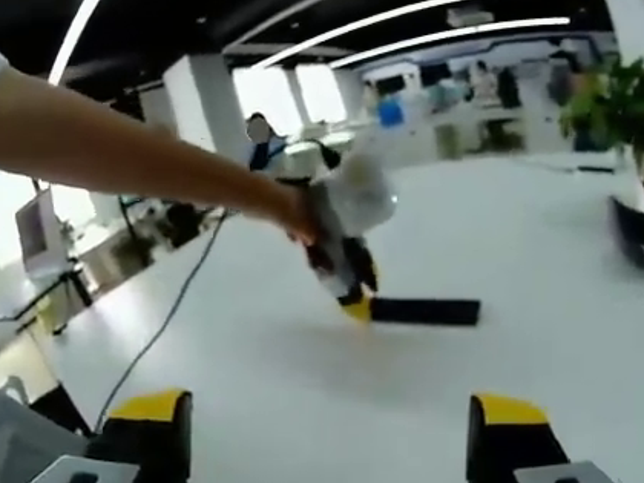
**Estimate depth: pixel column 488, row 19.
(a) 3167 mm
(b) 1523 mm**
a

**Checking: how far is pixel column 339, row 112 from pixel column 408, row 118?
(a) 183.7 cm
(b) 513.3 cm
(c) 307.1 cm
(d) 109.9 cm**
a

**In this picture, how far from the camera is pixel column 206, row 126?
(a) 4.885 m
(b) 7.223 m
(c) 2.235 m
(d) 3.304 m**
d

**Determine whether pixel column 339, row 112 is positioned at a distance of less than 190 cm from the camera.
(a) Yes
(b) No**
b

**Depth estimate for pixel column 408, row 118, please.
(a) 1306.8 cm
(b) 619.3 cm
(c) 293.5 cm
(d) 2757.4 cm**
c

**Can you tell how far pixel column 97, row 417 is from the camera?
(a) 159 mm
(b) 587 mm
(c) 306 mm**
c

